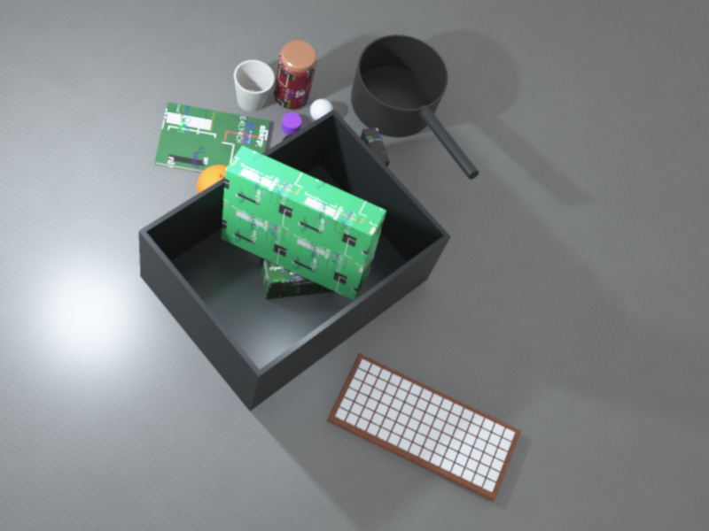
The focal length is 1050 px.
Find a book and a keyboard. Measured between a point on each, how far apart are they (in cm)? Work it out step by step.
Book: at (206, 137), depth ≈ 190.2 cm
Keyboard: at (424, 427), depth ≈ 172.9 cm
Offset in the image plane ≈ 62.9 cm
Depth offset = 190.2 − 172.9 = 17.3 cm
Distance = √(offset in the image plane² + depth offset²) = √(62.9² + 17.3²) = 65.2 cm
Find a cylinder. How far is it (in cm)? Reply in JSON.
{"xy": [291, 123], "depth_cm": 192.9}
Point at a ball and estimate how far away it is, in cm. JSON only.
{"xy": [320, 108], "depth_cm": 193.7}
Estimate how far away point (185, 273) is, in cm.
179.1
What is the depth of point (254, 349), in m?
1.753
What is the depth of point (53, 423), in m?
1.647
